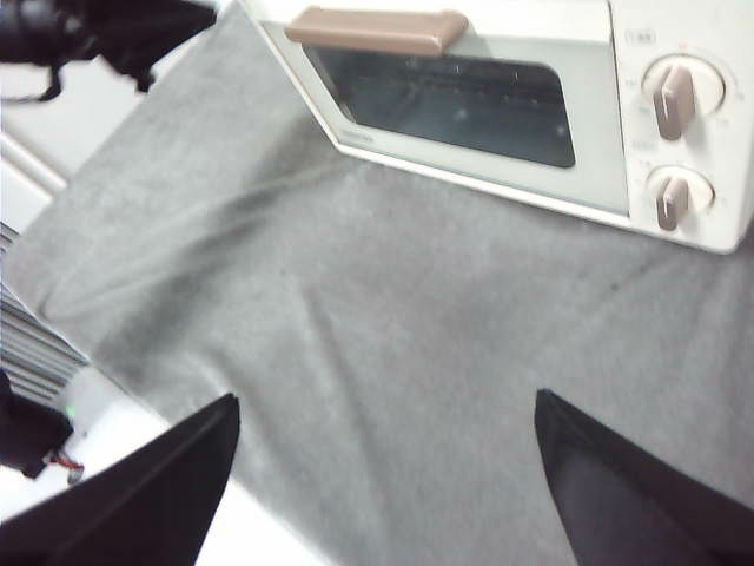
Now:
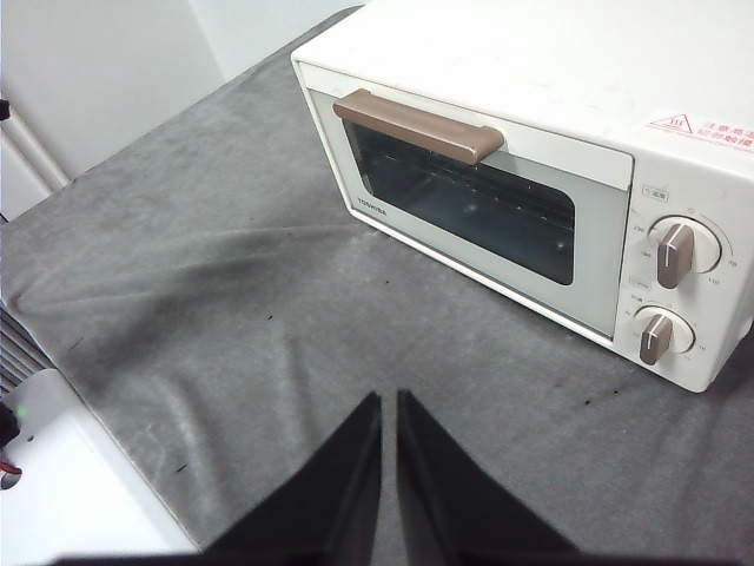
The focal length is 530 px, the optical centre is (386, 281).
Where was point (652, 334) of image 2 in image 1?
[667, 197]
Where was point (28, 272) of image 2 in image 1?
[48, 280]
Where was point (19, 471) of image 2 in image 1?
[81, 466]
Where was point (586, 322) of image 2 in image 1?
[599, 204]
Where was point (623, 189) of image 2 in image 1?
[606, 41]
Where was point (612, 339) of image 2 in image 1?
[628, 214]
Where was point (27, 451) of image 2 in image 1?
[84, 446]
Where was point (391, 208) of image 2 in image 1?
[378, 132]
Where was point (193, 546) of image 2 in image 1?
[256, 503]
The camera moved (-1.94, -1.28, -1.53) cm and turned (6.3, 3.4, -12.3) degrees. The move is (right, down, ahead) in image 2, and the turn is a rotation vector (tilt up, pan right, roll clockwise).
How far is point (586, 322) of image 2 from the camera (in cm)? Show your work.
In image 1: (599, 204)
Lens distortion: small
Without the rotation = (599, 204) rotated by (-6.3, -3.4, 12.3) degrees = (567, 306)
Parallax in x = 567 - 586 = -19 px
Pixels from centre = 567 - 386 = 181 px
Depth = (focal length * move right - pixels from centre * move ahead) / parallax = (530 * (-1.94) - 181 * (-1.53)) / (-19) = (-1028.2 - (-276.93)) / (-19) = -751.27 / (-19) = 39.5 cm
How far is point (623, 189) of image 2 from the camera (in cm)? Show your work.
In image 1: (606, 41)
Lens distortion: small
Without the rotation = (606, 41) rotated by (-6.3, -3.4, 12.3) degrees = (600, 158)
Parallax in y = 158 - 189 = -31 px
Pixels from centre = 158 - 281 = -123 px
Depth = (focal length * move down - pixels from centre * move ahead) / parallax = (530 * (-1.28) - (-123) * (-1.53)) / (-31) = (-678.4 - 188.19) / (-31) = -866.59 / (-31) = 28.0 cm
